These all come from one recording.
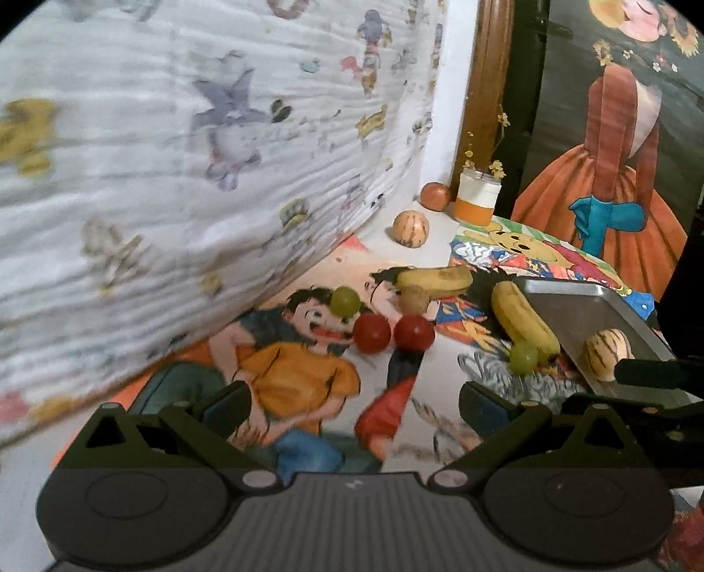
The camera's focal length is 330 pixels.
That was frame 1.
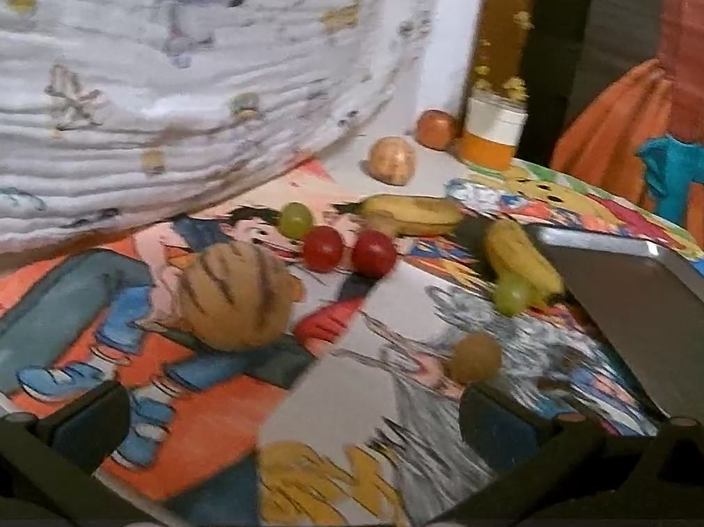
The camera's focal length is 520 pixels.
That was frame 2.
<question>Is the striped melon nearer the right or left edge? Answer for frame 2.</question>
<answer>left</answer>
